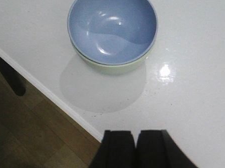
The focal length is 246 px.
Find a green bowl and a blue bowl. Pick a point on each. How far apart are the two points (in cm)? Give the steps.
Green bowl: pixel (115, 66), depth ≈ 34.5 cm
Blue bowl: pixel (113, 22), depth ≈ 42.6 cm
Gap across the image ≈ 8.2 cm
Depth gap = 42.6 - 34.5 = 8.1 cm
Total distance = √(gap across the image² + depth gap²) = √(8.2² + 8.1²) = 11.5 cm
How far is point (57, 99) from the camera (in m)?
0.383
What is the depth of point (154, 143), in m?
0.104
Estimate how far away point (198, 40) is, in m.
0.454
